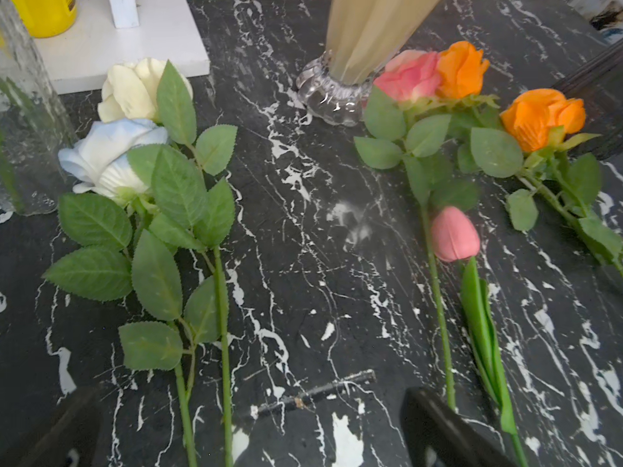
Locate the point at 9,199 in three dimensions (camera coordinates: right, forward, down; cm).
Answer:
(-22.4, 20.1, -2.3)

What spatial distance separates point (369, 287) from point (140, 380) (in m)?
0.191

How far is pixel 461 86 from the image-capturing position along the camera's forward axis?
387 millimetres

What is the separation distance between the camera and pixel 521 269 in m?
0.346

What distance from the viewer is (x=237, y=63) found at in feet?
1.160

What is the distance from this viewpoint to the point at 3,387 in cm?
17.5

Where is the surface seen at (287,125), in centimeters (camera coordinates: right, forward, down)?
(-2.8, 33.6, -10.8)

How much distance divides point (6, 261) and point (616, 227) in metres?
0.586

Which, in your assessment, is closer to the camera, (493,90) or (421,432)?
(421,432)

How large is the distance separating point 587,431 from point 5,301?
44.6cm

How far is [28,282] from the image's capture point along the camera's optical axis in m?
0.202

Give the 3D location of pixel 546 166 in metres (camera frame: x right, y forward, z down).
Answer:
(0.244, 0.392, -0.068)

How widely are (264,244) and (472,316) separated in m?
0.178

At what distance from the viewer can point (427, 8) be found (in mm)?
269

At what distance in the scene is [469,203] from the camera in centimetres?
32.9

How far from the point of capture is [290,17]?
1.363 ft

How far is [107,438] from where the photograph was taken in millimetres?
185

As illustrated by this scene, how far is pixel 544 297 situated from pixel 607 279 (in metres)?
0.082

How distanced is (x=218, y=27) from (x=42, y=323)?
351 millimetres

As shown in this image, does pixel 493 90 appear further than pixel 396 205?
Yes

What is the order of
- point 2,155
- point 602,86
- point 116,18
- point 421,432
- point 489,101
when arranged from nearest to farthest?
point 421,432
point 2,155
point 116,18
point 489,101
point 602,86

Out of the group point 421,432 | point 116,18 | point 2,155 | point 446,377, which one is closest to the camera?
point 421,432

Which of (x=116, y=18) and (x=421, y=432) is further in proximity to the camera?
(x=116, y=18)
